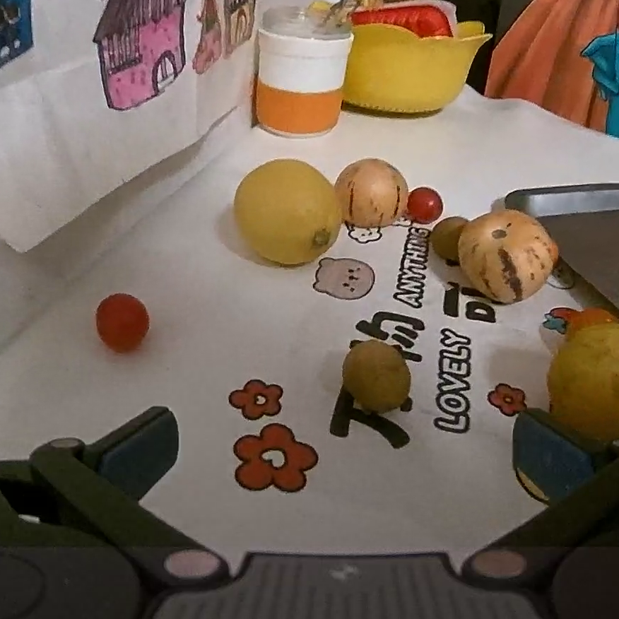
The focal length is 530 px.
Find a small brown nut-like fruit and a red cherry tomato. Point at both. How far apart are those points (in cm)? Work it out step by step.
Small brown nut-like fruit: at (377, 376), depth ~ 19.9 cm
Red cherry tomato: at (122, 316), depth ~ 20.8 cm
Offset in the image plane ~ 10.9 cm
Depth offset = 20.8 - 19.9 = 0.9 cm
Distance = sqrt(offset in the image plane**2 + depth offset**2) = sqrt(10.9**2 + 0.9**2) = 10.9 cm
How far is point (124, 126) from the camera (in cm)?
25.8
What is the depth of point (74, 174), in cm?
22.1
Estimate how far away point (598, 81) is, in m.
0.814
